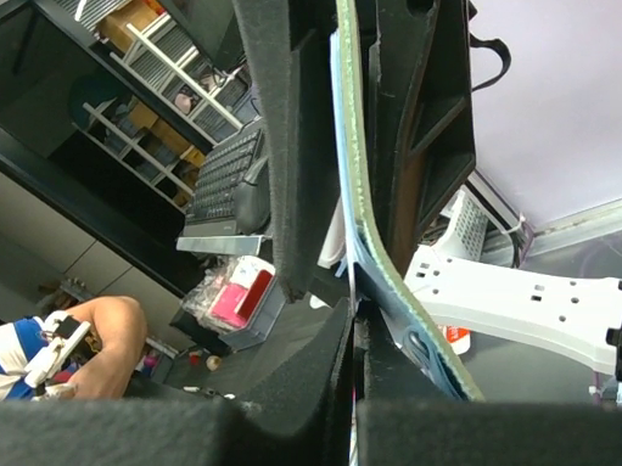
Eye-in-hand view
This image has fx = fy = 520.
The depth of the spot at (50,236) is 406.5 cm.
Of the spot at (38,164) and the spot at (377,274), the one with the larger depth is the spot at (38,164).
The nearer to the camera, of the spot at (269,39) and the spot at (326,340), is the spot at (326,340).
